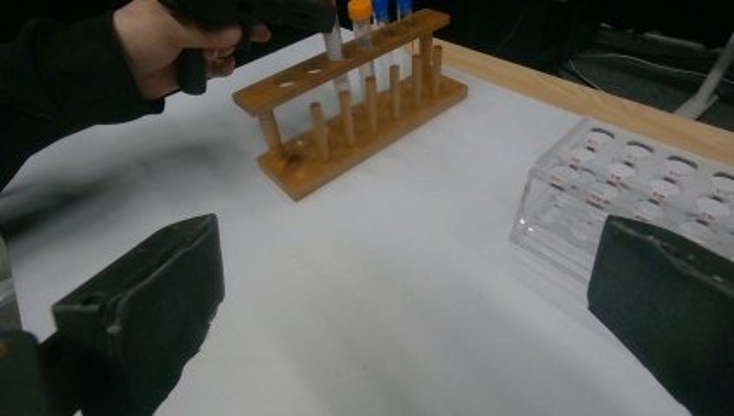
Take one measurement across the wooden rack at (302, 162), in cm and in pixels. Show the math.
True span ≈ 19.2 cm
Edge pixels: (269, 144), (440, 66)
Span in the image = √((440 − 269)² + (144 − 66)²) = 188 px
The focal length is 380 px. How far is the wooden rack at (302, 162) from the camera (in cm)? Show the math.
Depth = focal length × true span / span in the image = 380 × 19.2 / 188 = 38.8 cm
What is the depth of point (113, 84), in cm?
28.5
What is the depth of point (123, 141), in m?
0.439
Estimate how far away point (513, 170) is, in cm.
34.3
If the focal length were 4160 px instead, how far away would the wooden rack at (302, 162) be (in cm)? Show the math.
Depth = focal length × true span / span in the image = 4160 × 19.2 / 188 = 424.9 cm
